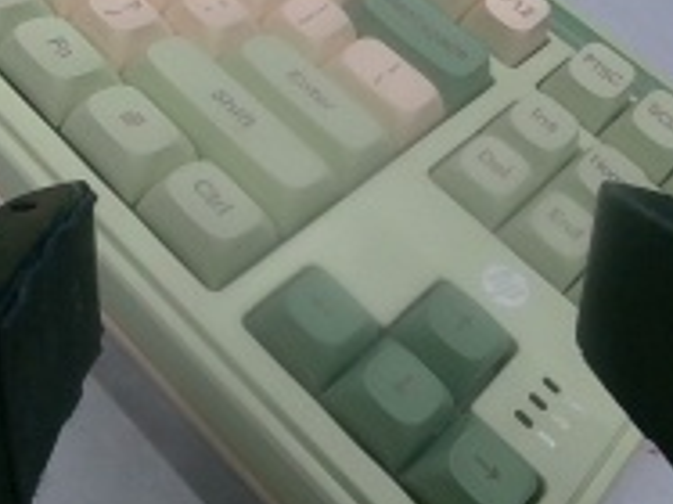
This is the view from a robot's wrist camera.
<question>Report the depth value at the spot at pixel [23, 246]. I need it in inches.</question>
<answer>about 3.1 inches</answer>
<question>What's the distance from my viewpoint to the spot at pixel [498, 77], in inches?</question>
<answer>about 7.7 inches</answer>
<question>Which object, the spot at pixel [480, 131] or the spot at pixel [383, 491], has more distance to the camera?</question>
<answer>the spot at pixel [480, 131]</answer>
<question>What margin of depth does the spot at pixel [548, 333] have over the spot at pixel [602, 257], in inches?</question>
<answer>about 2.4 inches</answer>
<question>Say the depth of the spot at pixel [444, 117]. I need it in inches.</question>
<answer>about 7.2 inches</answer>
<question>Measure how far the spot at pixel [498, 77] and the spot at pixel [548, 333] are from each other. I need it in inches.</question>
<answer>about 2.8 inches</answer>
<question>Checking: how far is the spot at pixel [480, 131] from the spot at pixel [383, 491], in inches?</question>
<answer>about 3.5 inches</answer>
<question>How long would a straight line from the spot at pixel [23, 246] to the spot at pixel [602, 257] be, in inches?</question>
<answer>about 2.7 inches</answer>
